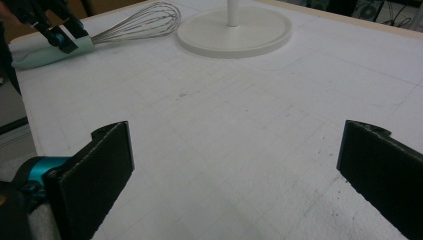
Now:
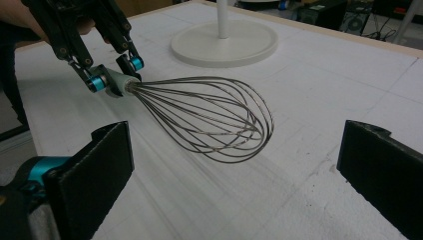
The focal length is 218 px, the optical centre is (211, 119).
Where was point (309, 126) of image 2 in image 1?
[331, 123]
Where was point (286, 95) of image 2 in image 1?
[304, 89]
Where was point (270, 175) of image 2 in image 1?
[290, 179]
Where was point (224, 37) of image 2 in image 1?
[234, 25]
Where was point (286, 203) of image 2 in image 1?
[309, 212]
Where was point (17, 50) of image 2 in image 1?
[14, 40]
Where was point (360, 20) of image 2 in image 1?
[374, 7]
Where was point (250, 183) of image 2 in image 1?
[268, 188]
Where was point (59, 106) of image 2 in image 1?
[59, 99]
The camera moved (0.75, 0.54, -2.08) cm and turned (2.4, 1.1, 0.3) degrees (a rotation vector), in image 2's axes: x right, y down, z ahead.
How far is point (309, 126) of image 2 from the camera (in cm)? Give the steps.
In image 1: (331, 123)
Lens distortion: small
Corrected for the turn = (331, 123) rotated by (-2.4, -1.1, -0.3) degrees = (326, 131)
Shift in x = 326 - 309 = 17 px
Pixels from centre = 326 - 211 = 115 px
Depth = (focal length * move right - pixels from centre * move ahead) / shift = (218 * 0.75 - 115 * (-2.08)) / 17 = (163.5 - (-239.2)) / 17 = 402.7 / 17 = 23.7 cm
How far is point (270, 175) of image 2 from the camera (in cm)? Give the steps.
In image 1: (290, 179)
Lens distortion: small
Corrected for the turn = (290, 179) rotated by (-2.4, -1.1, -0.3) degrees = (287, 188)
Shift in x = 287 - 270 = 17 px
Pixels from centre = 287 - 211 = 76 px
Depth = (focal length * move right - pixels from centre * move ahead) / shift = (218 * 0.75 - 76 * (-2.08)) / 17 = (163.5 - (-158.08)) / 17 = 321.58 / 17 = 18.9 cm
